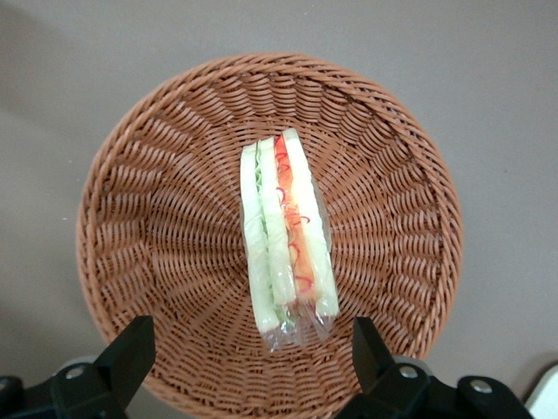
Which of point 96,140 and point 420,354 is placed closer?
point 420,354

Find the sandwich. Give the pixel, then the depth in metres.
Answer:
[288, 236], 0.213 metres

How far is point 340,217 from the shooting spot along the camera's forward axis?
11.67 inches

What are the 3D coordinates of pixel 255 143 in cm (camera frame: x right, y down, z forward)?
(-2.1, -5.6, 27.0)

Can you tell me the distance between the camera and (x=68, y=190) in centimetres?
30.8

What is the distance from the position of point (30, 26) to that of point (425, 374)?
0.39 metres

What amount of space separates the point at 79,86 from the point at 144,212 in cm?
12.9

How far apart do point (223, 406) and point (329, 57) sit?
0.31m

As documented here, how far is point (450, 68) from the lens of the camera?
0.30 metres

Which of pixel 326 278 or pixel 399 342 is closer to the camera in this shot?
pixel 326 278

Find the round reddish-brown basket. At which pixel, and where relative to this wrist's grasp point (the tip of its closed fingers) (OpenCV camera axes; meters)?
(157,175), offset (-0.090, -0.085, 0.116)

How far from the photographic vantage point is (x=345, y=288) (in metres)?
0.30

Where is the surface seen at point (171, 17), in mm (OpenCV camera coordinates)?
(-96, -171, 292)

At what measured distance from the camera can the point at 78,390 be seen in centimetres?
9.7

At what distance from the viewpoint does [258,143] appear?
257mm

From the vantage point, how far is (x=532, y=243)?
0.31m

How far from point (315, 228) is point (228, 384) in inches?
6.62

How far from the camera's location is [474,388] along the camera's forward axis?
0.10 metres

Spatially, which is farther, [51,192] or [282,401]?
[51,192]
